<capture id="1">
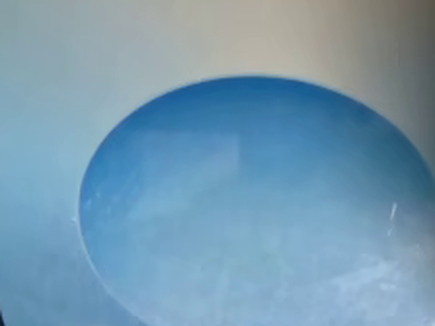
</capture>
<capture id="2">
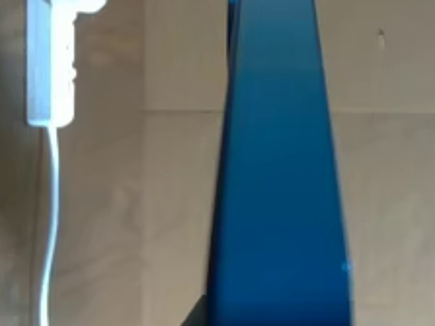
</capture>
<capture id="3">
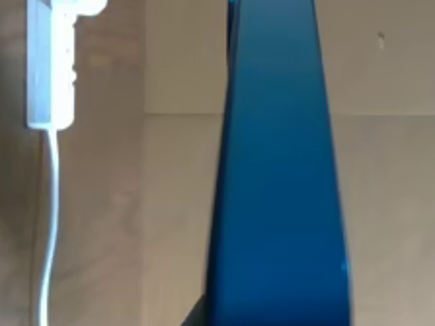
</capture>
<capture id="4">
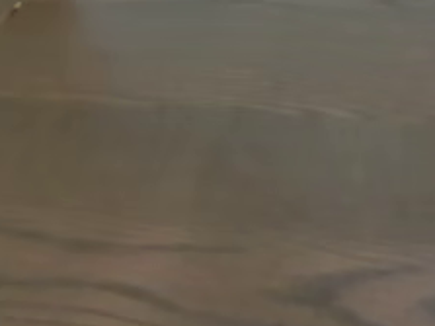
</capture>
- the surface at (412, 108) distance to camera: 63.6 cm.
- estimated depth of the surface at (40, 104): 72.9 cm.
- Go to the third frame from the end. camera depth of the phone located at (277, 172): 7.2 cm.
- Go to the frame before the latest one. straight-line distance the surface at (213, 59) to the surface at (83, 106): 31.8 cm.
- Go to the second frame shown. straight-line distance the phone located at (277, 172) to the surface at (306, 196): 0.5 cm.
